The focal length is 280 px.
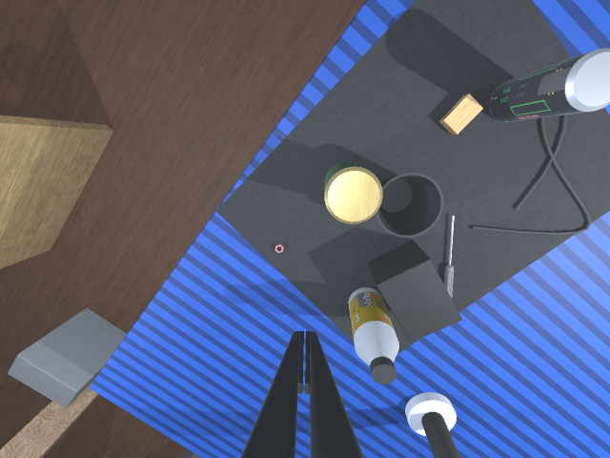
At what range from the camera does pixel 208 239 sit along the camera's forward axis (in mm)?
474

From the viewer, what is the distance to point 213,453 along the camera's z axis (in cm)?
62.3

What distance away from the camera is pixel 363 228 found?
1.471 feet

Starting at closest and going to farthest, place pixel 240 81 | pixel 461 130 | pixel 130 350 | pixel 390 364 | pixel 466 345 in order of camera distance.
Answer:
pixel 390 364
pixel 461 130
pixel 466 345
pixel 130 350
pixel 240 81

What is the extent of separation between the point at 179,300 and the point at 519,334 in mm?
610

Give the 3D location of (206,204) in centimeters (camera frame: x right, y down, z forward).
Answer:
(-48.1, -11.8, 135.1)

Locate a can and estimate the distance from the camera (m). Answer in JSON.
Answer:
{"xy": [352, 193], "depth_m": 0.312}

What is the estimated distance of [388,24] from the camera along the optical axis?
1.202 feet

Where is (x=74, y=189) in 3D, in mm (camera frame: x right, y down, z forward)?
(-1095, -188, 1319)

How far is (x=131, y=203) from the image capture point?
4.520 feet

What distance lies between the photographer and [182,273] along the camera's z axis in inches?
19.54

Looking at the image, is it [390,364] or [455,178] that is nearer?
[390,364]

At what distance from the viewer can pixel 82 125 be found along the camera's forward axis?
1130 millimetres

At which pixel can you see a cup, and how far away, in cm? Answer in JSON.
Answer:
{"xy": [410, 204], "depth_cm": 42.3}

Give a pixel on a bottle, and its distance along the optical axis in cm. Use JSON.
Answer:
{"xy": [374, 334], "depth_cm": 36.6}

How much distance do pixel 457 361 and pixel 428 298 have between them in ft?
0.71

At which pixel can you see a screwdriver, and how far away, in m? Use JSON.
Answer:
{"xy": [449, 266], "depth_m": 0.446}

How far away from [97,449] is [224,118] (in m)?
2.38

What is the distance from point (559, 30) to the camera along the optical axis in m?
0.35

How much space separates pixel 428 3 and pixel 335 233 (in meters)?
0.33

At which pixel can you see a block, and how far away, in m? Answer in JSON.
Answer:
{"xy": [460, 114], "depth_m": 0.376}

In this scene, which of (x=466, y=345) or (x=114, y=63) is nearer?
(x=466, y=345)

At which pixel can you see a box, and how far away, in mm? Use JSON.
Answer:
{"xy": [414, 291], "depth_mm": 385}
